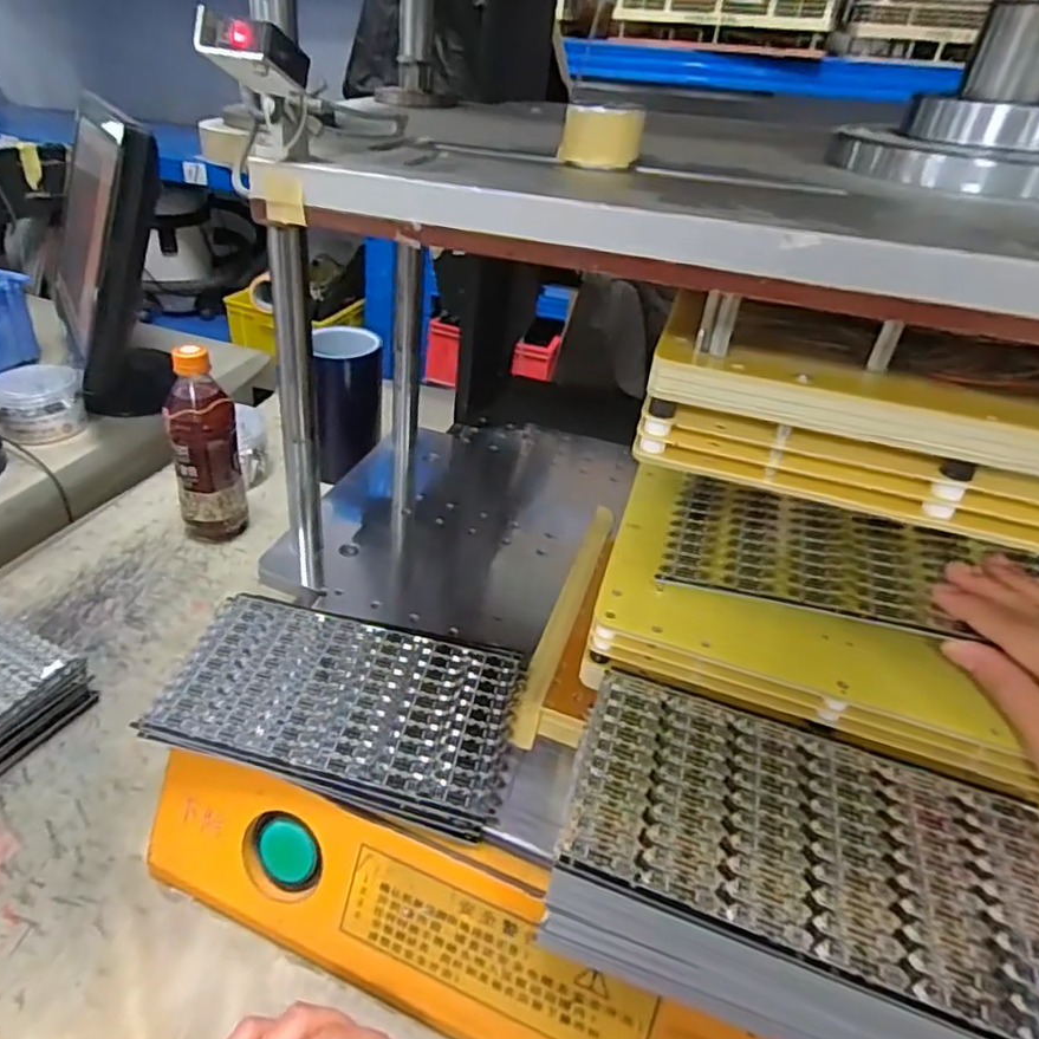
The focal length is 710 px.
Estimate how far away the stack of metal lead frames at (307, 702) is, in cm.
42.6
